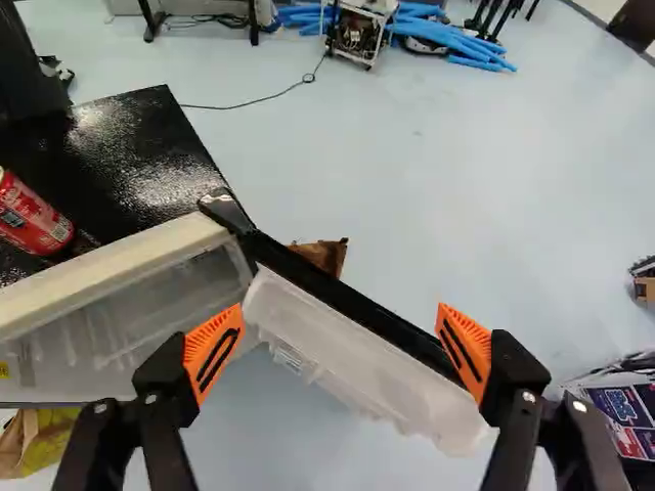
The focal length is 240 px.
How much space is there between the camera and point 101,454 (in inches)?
3.37

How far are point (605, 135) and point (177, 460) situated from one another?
3771mm

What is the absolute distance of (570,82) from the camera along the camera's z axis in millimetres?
2828

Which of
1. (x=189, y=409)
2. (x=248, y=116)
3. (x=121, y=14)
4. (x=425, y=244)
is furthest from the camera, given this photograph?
(x=121, y=14)

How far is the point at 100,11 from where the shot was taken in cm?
222.6

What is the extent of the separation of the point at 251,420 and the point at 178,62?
2.631m

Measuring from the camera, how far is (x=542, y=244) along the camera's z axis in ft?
5.043

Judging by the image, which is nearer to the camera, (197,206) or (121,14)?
(197,206)

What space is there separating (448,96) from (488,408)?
283.0 centimetres

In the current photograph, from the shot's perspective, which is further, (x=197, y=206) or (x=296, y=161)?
(x=296, y=161)

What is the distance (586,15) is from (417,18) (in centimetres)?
472.6

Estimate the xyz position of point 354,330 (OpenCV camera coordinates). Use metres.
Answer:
(0.023, 0.106, 0.347)

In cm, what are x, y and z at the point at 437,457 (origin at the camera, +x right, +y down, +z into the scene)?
(38.0, 77.3, 92.8)

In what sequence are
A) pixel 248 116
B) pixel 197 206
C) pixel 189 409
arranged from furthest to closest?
1. pixel 248 116
2. pixel 197 206
3. pixel 189 409

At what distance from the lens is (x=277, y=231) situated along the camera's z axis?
133.3 cm

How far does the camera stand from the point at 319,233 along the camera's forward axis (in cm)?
136.5

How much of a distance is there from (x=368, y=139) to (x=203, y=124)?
3.813 feet

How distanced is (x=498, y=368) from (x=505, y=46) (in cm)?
458.3

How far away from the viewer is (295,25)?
246.9 centimetres

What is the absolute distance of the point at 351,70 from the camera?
227.5 centimetres

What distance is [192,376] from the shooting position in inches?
4.74

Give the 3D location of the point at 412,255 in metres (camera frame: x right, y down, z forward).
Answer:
(0.419, -0.004, 1.374)

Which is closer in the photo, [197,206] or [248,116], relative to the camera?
[197,206]
